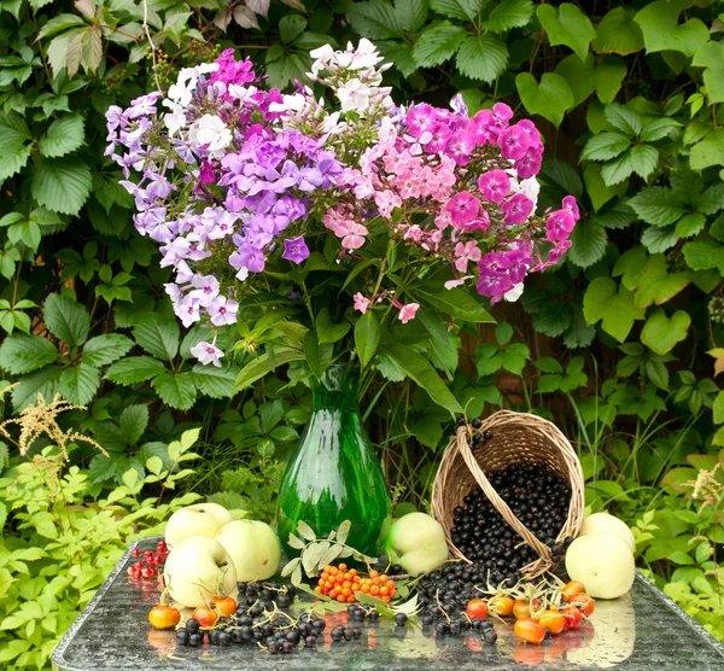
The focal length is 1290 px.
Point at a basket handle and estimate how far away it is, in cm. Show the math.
Position in the image: (494, 494)
Edge pixels: (456, 436), (548, 560)
Span in the image = sqrt((548 - 456)^2 + (560 - 436)^2) = 154 px
True span ≈ 15.6 cm
Depth = focal length * true span / span in the image = 1290 * 15.6 / 154 = 130.7 cm
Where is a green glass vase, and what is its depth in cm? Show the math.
Position in the image: (336, 470)
Edge pixels: (331, 366), (348, 544)
Span in the image = sqrt((348 - 331)^2 + (544 - 366)^2) = 179 px
True span ≈ 18.3 cm
Depth = focal length * true span / span in the image = 1290 * 18.3 / 179 = 131.9 cm
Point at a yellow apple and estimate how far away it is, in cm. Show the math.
Position in the image: (199, 572)
Edge pixels: (163, 575), (235, 570)
Span in the image = sqrt((235 - 163)^2 + (575 - 570)^2) = 72 px
True span ≈ 7.0 cm
Depth = focal length * true span / span in the image = 1290 * 7.0 / 72 = 125.4 cm
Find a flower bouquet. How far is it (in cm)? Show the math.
Position in the image: (332, 214)
Edge pixels: (107, 152), (560, 254)
Span in the image = sqrt((560 - 107)^2 + (254 - 152)^2) = 464 px
True span ≈ 43.9 cm
Depth = focal length * true span / span in the image = 1290 * 43.9 / 464 = 122.0 cm
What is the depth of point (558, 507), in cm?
137.6
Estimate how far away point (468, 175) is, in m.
1.224
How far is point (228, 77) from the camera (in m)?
1.234
